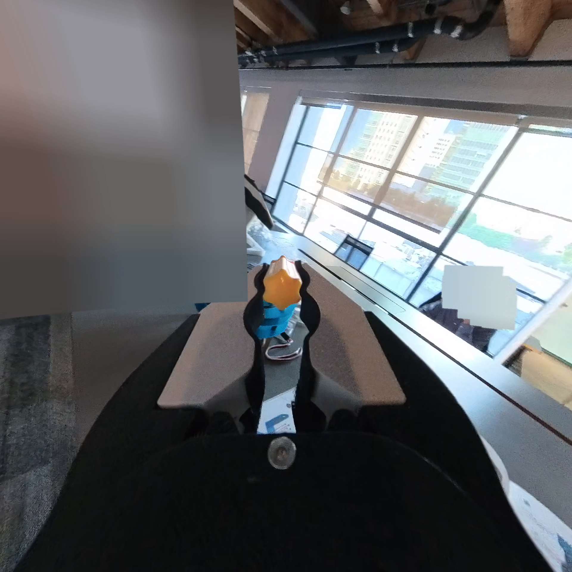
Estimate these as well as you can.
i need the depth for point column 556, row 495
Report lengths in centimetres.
27.4
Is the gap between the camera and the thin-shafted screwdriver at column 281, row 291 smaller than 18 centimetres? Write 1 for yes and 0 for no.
1
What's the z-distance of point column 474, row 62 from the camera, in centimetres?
234.3
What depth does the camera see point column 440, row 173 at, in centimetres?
322.6
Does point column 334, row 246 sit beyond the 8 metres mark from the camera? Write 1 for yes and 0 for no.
0
